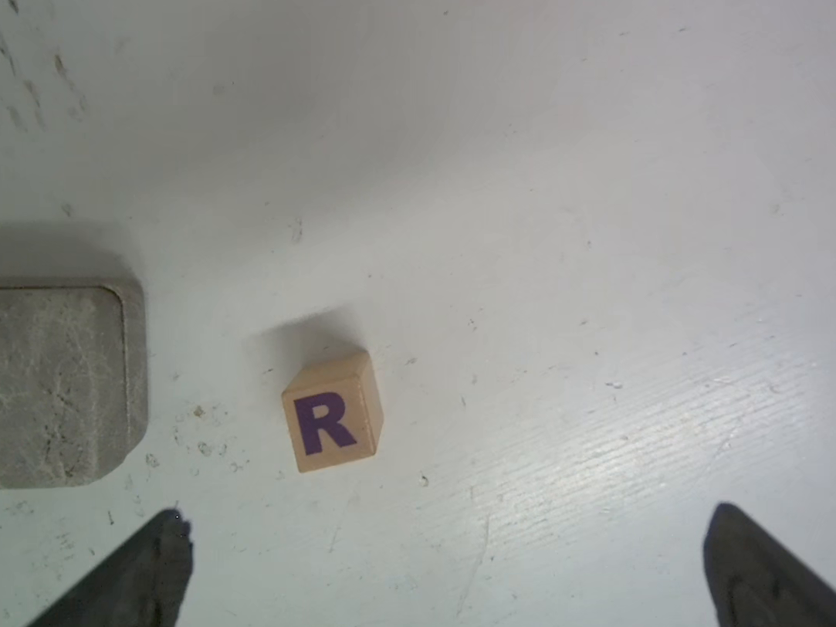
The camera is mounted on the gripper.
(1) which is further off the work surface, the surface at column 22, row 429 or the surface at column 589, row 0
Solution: The surface at column 22, row 429.
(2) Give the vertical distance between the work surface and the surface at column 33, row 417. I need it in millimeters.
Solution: 33 millimeters.
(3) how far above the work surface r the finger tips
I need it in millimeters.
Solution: 122 millimeters.
